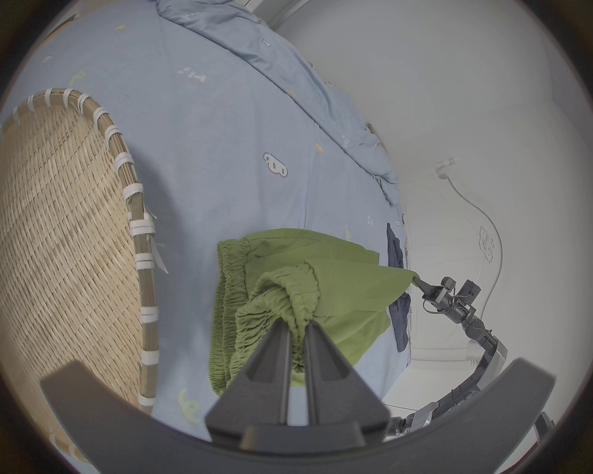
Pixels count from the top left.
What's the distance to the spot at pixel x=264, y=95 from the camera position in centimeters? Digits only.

27.8

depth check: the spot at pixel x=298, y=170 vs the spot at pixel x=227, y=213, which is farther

spot at pixel x=298, y=170

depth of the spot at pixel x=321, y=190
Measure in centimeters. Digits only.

34.4

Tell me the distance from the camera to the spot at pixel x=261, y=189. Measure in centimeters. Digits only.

22.8

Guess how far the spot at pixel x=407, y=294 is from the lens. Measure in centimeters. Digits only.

63.1

